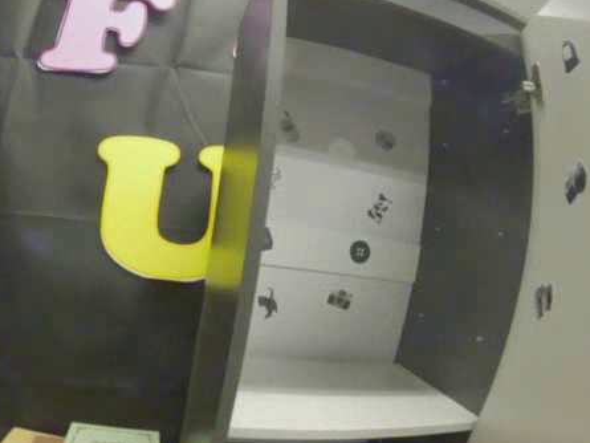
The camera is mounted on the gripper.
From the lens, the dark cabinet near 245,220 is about 0.390 m away.
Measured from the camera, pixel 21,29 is 0.756 m away.
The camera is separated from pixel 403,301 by 0.748 m.
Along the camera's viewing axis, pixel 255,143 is 0.395 m out.
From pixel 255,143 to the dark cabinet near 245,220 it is 0.083 m.
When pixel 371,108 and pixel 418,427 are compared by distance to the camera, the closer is pixel 418,427.
